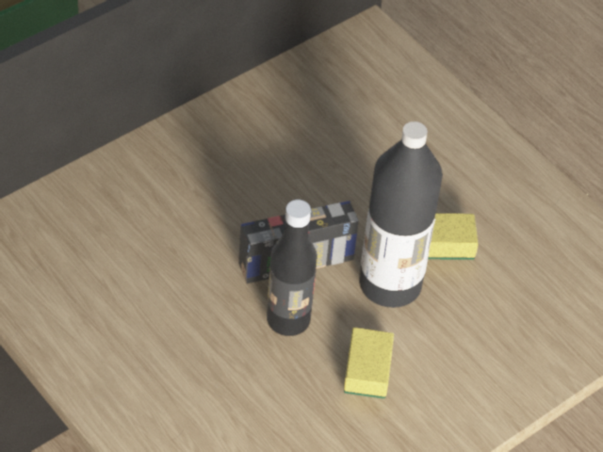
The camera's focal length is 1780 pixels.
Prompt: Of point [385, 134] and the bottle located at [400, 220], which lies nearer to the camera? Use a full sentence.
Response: Between point [385, 134] and the bottle located at [400, 220], the one more in the foreground is the bottle located at [400, 220].

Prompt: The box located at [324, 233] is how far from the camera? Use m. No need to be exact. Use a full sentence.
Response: The photo places the box located at [324, 233] at a depth of 2.4 meters.

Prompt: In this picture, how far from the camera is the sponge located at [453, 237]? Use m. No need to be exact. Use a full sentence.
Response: Along the camera's viewing axis, the sponge located at [453, 237] is 2.5 meters out.

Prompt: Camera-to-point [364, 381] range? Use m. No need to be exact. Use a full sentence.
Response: From where the picture was taken, point [364, 381] is about 2.3 meters away.

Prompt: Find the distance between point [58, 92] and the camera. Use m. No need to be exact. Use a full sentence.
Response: The photo places point [58, 92] at a depth of 2.4 meters.

